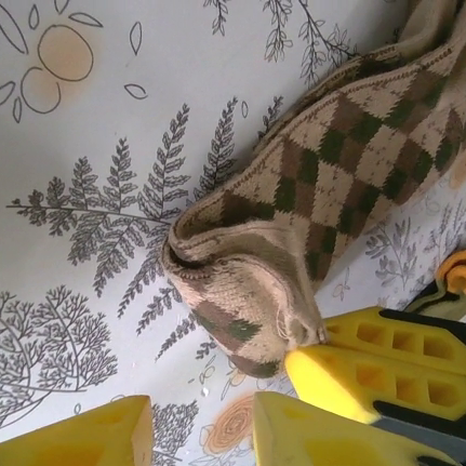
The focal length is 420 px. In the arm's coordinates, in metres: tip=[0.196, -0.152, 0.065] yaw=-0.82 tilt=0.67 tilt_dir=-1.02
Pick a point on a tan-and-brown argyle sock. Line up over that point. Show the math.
Tan-and-brown argyle sock: pixel (385, 124)
Where the gripper would land: (93, 297)
Error right in the picture ≈ 0.120 m
Error up in the picture ≈ 0.035 m
Picture right, in the arm's axes = (cos(yaw), sin(yaw)) = (cos(-0.82), sin(-0.82)) = (0.682, -0.731)
Picture up, in the arm's axes = (-sin(yaw), cos(yaw)) = (0.731, 0.682)
Move = error right × picture right + error up × picture up = 0.120 × (0.682, -0.731) + 0.035 × (0.731, 0.682) = (0.107, -0.064) m
Goal = tip + move = (0.196, -0.152) + (0.107, -0.064) = (0.303, -0.216) m
Length of the move = √(0.107² + (-0.064)²) = 0.125 m
Lined up to begin with (within 0.02 m)? 0.125 ≥ 0.02, so no
